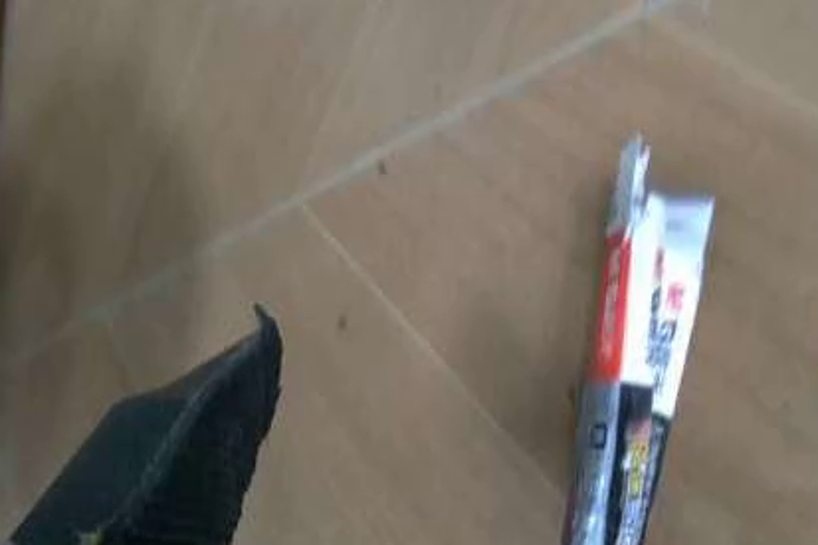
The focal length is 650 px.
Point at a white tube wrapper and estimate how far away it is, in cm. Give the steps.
Position in the image: (622, 452)
Edge pixels: (575, 451), (662, 465)
Span in pixels = √((662 − 575)² + (465 − 451)²) = 88 px
Physical span ≈ 3.2 cm
Distance = focal length × physical span / span in pixels = 650 × 3.2 / 88 = 23.6 cm
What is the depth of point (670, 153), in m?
0.25
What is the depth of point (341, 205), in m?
0.34
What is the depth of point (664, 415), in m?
0.23
